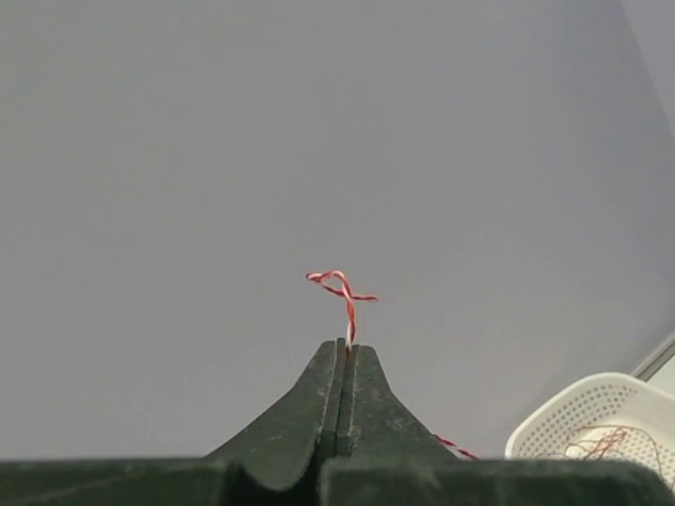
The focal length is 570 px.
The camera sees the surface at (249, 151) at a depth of 27.4 inches.
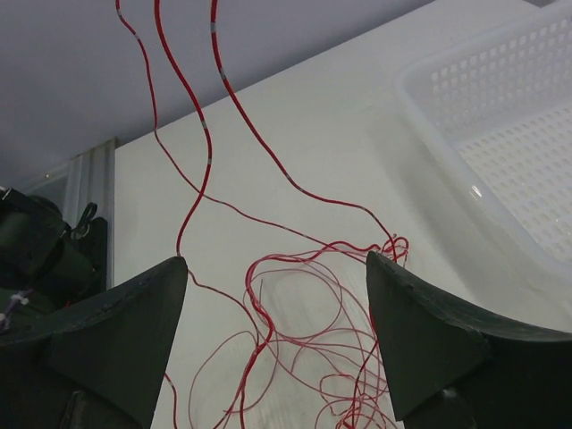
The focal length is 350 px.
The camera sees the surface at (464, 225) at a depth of 13.8 inches.
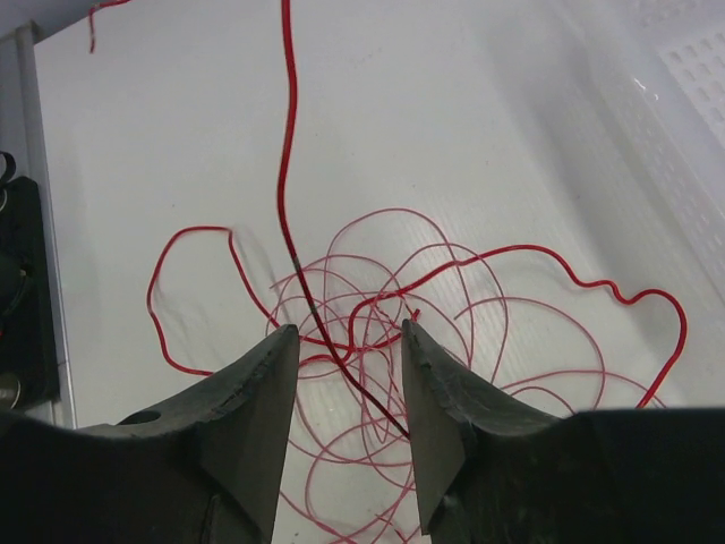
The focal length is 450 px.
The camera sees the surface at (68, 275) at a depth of 13.7 inches.
